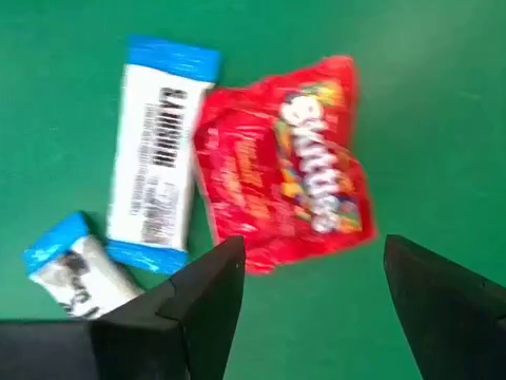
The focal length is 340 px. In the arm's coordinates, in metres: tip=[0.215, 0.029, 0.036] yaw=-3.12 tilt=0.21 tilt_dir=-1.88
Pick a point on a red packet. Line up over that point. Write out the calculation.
Red packet: pixel (291, 190)
Spot straight below the gripper: (306, 225)
Error right in the picture ≈ -0.007 m
Error up in the picture ≈ 0.015 m
Picture right, in the arm's axes = (cos(yaw), sin(yaw)) = (cos(-3.12), sin(-3.12)) = (-1.000, -0.022)
Picture up, in the arm's axes = (-sin(yaw), cos(yaw)) = (0.022, -1.000)
Move = error right · picture right + error up · picture up = -0.007 · (-1.000, -0.022) + 0.015 · (0.022, -1.000) = (0.007, -0.015) m
New position = tip + move = (0.215, 0.029) + (0.007, -0.015) = (0.222, 0.014) m
Distance to move = √(0.007² + (-0.015)²) = 0.017 m
Already lined up (within 0.02 m)? 0.017 < 0.02, so yes
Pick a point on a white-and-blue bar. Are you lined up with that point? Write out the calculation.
White-and-blue bar: pixel (159, 158)
Spot straight below the gripper: (306, 225)
Error right in the picture ≈ -0.058 m
Error up in the picture ≈ 0.028 m
Picture right, in the arm's axes = (cos(yaw), sin(yaw)) = (cos(-3.12), sin(-3.12)) = (-1.000, -0.022)
Picture up, in the arm's axes = (-sin(yaw), cos(yaw)) = (0.022, -1.000)
Move = error right · picture right + error up · picture up = -0.058 · (-1.000, -0.022) + 0.028 · (0.022, -1.000) = (0.059, -0.027) m
New position = tip + move = (0.215, 0.029) + (0.059, -0.027) = (0.274, 0.002) m
Distance to move = √(0.059² + (-0.027)²) = 0.065 m
Lined up (within 0.02 m)? 0.065 ≥ 0.02, so no
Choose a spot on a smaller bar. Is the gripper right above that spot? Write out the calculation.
Smaller bar: pixel (74, 263)
Spot straight below the gripper: (306, 225)
Error right in the picture ≈ -0.096 m
Error up in the picture ≈ -0.014 m
Picture right, in the arm's axes = (cos(yaw), sin(yaw)) = (cos(-3.12), sin(-3.12)) = (-1.000, -0.022)
Picture up, in the arm's axes = (-sin(yaw), cos(yaw)) = (0.022, -1.000)
Move = error right · picture right + error up · picture up = -0.096 · (-1.000, -0.022) + (-0.014) · (0.022, -1.000) = (0.096, 0.016) m
New position = tip + move = (0.215, 0.029) + (0.096, 0.016) = (0.311, 0.045) m
Distance to move = √(0.096² + 0.016²) = 0.097 m
Lined up (within 0.02 m)? 0.097 ≥ 0.02, so no
